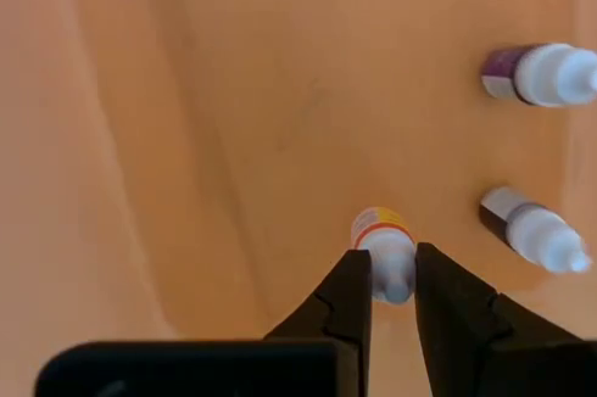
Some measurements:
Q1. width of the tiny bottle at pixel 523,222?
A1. 1.8 cm

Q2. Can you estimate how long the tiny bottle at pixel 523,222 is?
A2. 4.1 cm

